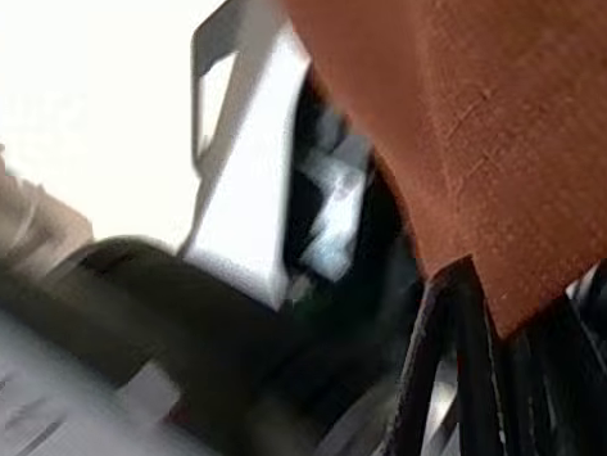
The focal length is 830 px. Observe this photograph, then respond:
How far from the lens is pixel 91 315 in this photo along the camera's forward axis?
0.363m

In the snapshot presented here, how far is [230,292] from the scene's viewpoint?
41.0 centimetres

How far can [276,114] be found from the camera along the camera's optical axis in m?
0.690

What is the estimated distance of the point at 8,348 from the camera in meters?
0.331

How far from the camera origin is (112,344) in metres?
0.347

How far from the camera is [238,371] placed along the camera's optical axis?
35.3cm

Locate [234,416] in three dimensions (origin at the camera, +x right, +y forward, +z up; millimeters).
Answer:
(-26, 323, -73)

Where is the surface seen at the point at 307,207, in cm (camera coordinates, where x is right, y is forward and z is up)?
(0.5, 70.6, 1.6)

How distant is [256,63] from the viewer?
67.4 centimetres

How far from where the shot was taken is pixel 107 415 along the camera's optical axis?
0.308 metres

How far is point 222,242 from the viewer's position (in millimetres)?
770

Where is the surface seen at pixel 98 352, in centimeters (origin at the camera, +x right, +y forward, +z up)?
(-8.0, 34.0, -5.0)
